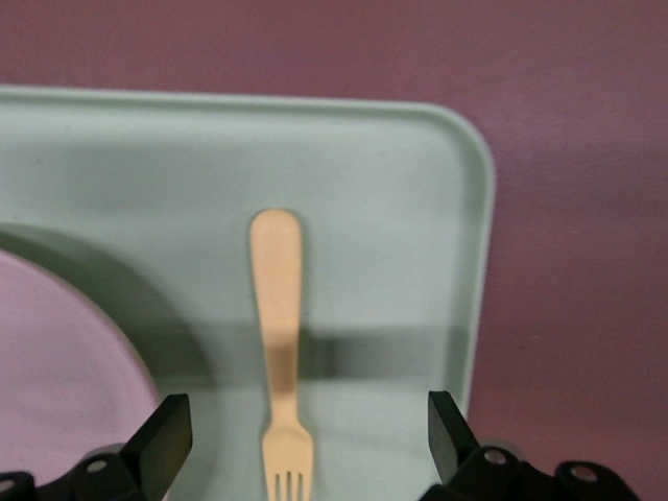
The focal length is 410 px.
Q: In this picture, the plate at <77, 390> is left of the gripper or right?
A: left
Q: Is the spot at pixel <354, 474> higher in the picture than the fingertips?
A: no
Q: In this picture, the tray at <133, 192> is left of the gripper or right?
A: left
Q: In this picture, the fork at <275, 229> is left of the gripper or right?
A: left
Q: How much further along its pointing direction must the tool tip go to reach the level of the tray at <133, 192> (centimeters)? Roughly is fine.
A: 2 cm
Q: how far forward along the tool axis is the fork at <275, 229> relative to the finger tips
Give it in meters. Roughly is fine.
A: 0.02 m
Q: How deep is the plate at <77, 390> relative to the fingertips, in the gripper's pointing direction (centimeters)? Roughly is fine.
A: 3 cm
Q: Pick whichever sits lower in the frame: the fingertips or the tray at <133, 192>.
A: the fingertips
